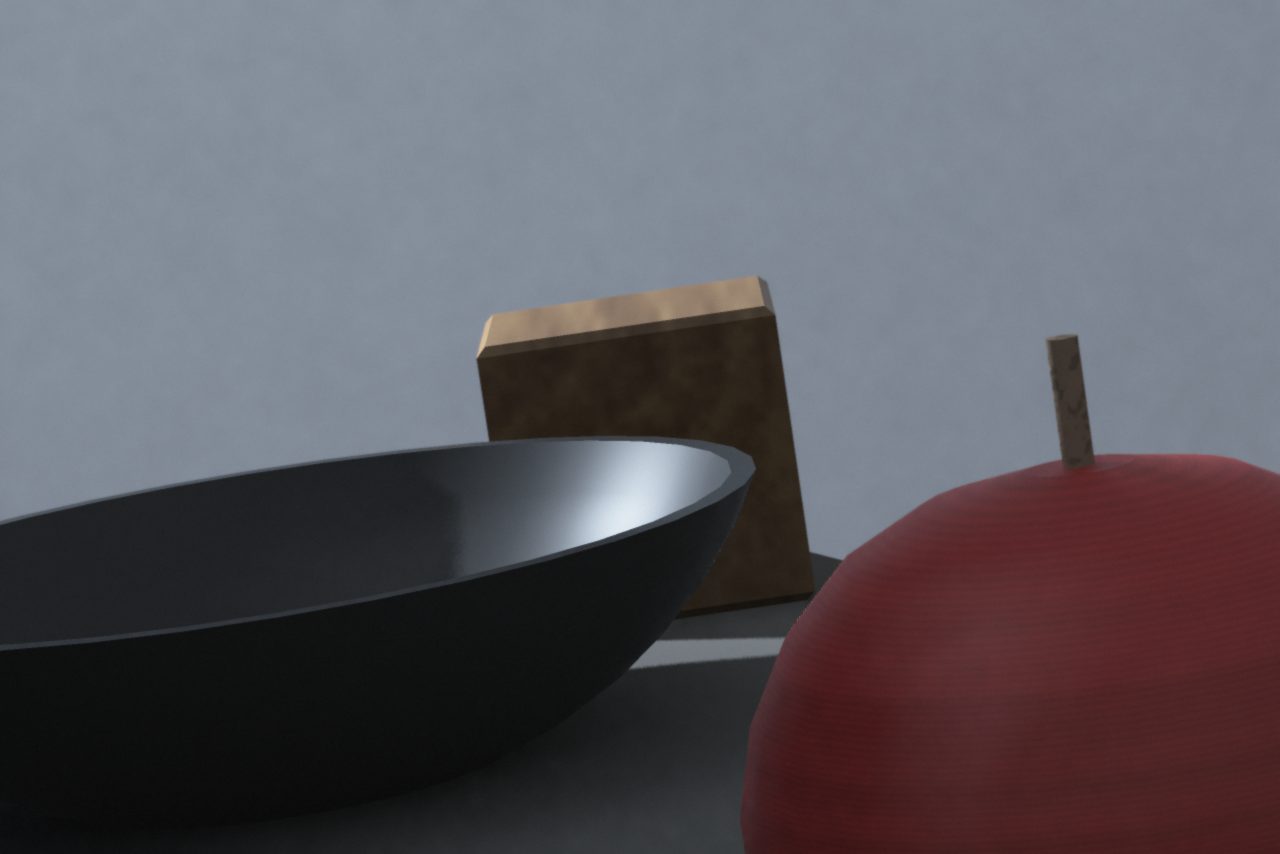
For the log: distance between the spot at pixel (x=458, y=438) and the bowl at (x=347, y=663)? A rough figure will do.
=> 3.1 m.
camera to the bowl at (x=347, y=663) distance pls
A rough figure will do.
=> 0.5 m.
Please report the distance between the lens and the spot at pixel (x=1247, y=52). A rough figure will do.
=> 3.5 m.
The spot at pixel (x=949, y=229) or the spot at pixel (x=770, y=594), farther from camera?
=> The spot at pixel (x=949, y=229).
